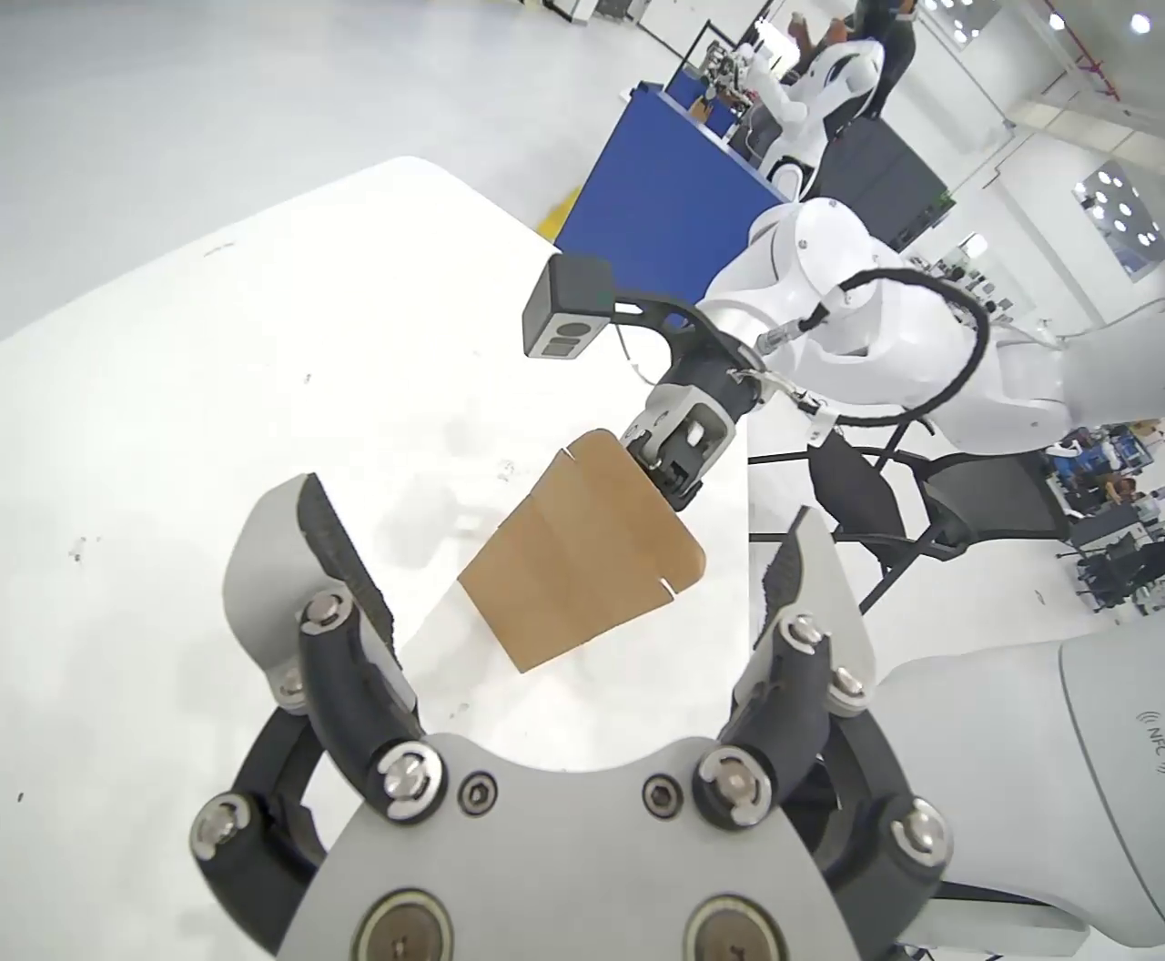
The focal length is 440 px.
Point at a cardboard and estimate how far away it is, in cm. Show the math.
Position in the image: (592, 551)
Edges: (526, 498), (621, 623)
Size in the image = sqrt((621 - 526)^2 + (623 - 498)^2) = 157 px
Actual size: about 7.6 cm
Depth = focal length * actual size / size in the image = 440 * 7.6 / 157 = 21.3 cm
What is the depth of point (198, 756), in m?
0.19
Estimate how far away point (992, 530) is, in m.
1.15
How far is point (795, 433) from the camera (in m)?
2.40
